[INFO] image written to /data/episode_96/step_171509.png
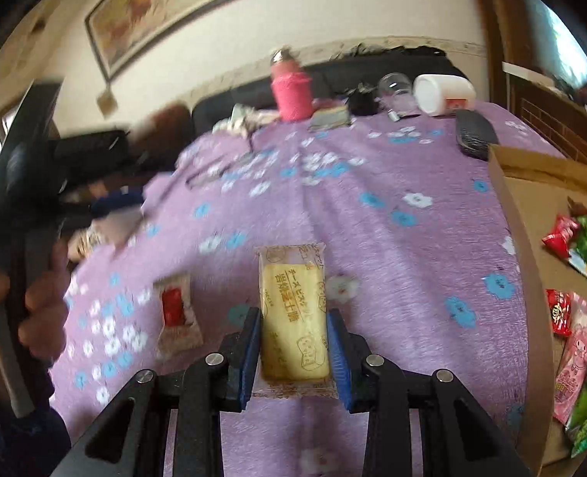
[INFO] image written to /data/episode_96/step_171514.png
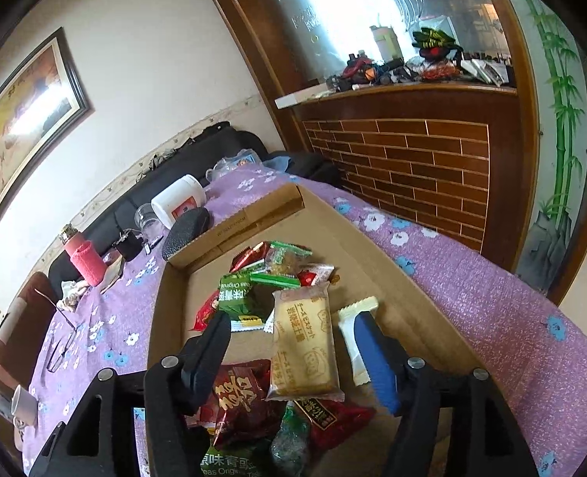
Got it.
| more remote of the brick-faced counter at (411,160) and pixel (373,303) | the brick-faced counter at (411,160) |
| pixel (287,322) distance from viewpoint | 15.0 centimeters |
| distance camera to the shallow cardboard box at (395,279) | 14.8 centimeters |
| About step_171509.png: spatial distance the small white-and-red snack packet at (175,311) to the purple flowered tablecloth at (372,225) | 17.6 centimeters |
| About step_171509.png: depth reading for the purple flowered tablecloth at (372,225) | 18.9 centimeters |
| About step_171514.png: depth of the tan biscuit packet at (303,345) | 13.3 centimeters |
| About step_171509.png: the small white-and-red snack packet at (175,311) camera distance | 16.8 centimeters |
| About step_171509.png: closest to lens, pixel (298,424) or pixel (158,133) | pixel (298,424) |
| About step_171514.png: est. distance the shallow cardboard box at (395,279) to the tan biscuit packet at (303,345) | 7.5 centimeters |
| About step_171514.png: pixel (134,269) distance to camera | 41.8 centimeters |
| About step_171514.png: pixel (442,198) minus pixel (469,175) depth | 14.4 centimeters |
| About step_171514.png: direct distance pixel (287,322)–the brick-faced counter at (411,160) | 78.4 centimeters |
